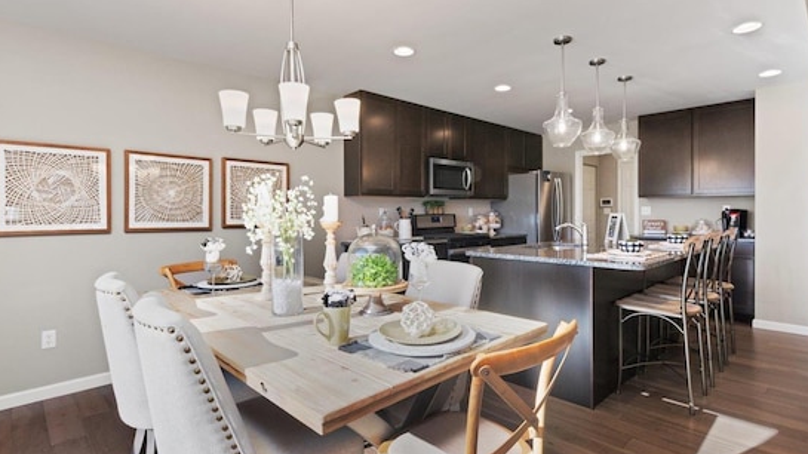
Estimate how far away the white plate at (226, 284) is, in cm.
248.0
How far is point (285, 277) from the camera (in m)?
1.845
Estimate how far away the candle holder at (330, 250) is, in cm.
214.3
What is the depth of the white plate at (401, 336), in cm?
146.0
